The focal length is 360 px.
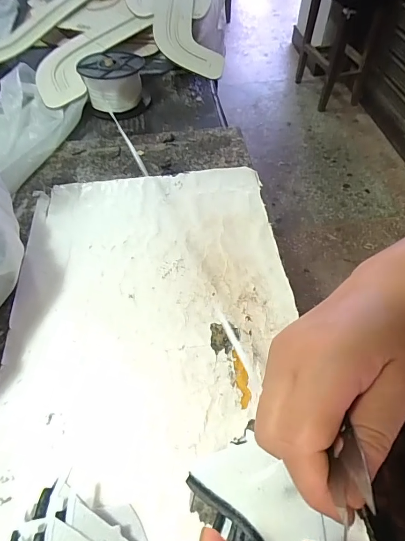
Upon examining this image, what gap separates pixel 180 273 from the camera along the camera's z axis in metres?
0.348

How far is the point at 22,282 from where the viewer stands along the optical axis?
345mm

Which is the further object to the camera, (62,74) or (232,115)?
(232,115)

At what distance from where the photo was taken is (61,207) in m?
0.406

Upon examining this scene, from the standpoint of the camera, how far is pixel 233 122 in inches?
76.43

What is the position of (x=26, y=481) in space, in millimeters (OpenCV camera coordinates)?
(-120, 144, 245)

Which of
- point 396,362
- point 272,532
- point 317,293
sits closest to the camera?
point 396,362

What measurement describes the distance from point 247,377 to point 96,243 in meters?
0.204

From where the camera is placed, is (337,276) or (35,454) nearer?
(35,454)

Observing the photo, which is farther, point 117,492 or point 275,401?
point 117,492

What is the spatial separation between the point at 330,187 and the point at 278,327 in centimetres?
138.3

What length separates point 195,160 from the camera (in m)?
0.453

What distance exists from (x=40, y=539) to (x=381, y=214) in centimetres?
152.0

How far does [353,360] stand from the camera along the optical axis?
16.5 centimetres

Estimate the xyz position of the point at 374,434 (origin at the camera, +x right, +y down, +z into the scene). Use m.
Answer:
(0.077, 0.073, 0.160)

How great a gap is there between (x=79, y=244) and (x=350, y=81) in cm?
203.1

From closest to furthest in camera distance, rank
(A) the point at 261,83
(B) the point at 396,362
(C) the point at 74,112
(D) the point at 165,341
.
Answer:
(B) the point at 396,362, (D) the point at 165,341, (C) the point at 74,112, (A) the point at 261,83

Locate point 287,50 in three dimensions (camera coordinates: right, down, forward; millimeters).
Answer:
(559, -1448, 2385)

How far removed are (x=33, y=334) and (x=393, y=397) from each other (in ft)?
0.907

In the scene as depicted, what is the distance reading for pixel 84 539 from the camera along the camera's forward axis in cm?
20.5

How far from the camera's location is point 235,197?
0.405 m

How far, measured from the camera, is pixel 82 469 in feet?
0.818

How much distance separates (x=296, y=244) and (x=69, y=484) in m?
1.217
